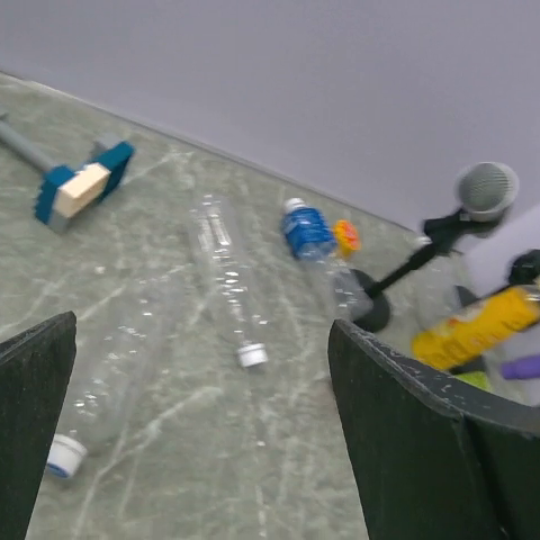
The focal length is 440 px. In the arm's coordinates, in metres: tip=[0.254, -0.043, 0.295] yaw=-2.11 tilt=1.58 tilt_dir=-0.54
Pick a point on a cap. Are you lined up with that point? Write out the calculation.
Cap: at (66, 455)
Spot straight below the gripper: (39, 500)
Gap right in the image ~ 0.007 m
Gap up in the image ~ 0.024 m
Image right, in the arm's axes = (cos(yaw), sin(yaw)) = (cos(-2.11), sin(-2.11)) = (-0.513, -0.858)
Image up, in the arm's axes = (-sin(yaw), cos(yaw)) = (0.858, -0.513)
Move = gap right * image right + gap up * image up = 0.007 * (-0.513, -0.858) + 0.024 * (0.858, -0.513) = (0.017, -0.018) m
Target = tip + move = (0.254, -0.043) + (0.017, -0.018) = (0.271, -0.061) m
Length of the move = sqrt(0.017**2 + (-0.018)**2) = 0.025 m
Lined up (within 0.02 m)? 0.025 >= 0.02, so no
